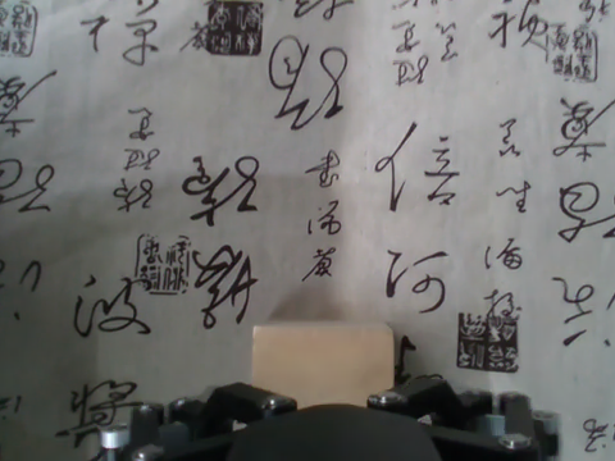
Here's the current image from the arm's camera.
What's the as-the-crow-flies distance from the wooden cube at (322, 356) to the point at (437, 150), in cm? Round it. 13 centimetres
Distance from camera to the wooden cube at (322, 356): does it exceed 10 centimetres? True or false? true
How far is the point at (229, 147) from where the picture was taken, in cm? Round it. 31 centimetres
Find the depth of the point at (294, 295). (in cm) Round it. 30 centimetres
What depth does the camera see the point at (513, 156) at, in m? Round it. 0.31 metres
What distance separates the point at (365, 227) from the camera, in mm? 305 millimetres
